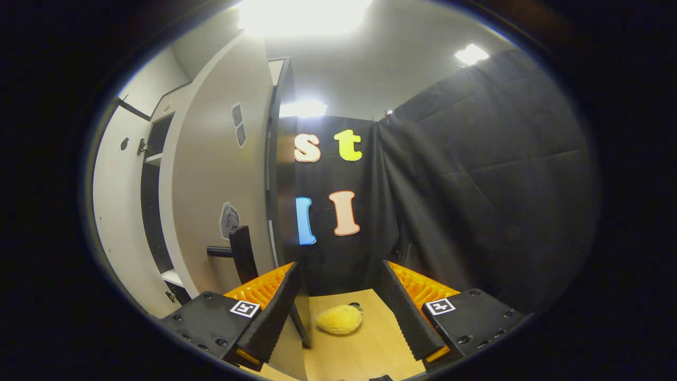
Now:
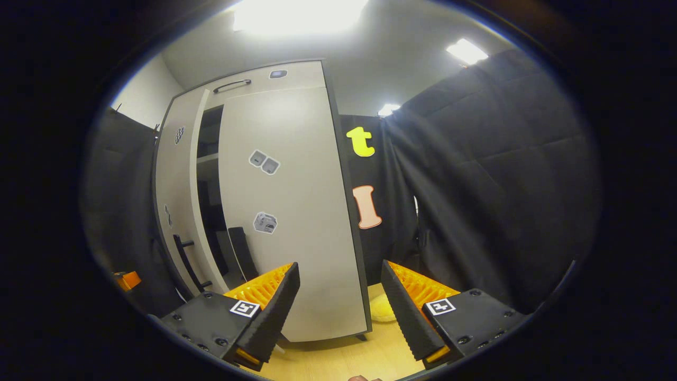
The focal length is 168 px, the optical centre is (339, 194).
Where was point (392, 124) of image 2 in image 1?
[383, 128]
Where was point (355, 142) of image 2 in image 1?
[342, 145]
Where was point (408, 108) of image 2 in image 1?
[401, 111]
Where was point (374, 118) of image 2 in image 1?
[367, 122]
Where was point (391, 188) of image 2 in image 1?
[375, 195]
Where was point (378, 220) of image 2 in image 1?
[356, 228]
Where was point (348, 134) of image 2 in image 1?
[335, 137]
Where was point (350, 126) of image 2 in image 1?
[339, 129]
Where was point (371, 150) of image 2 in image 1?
[358, 154]
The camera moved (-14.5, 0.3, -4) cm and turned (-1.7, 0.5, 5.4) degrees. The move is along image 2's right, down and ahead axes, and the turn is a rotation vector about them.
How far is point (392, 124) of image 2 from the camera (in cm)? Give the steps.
Match in image 1: (383, 128)
Lens distortion: too large to triangulate
Estimated depth ≈ 120.0 cm
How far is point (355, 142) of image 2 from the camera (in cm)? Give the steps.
Match in image 1: (342, 145)
Lens distortion: too large to triangulate
Estimated depth ≈ 115.6 cm
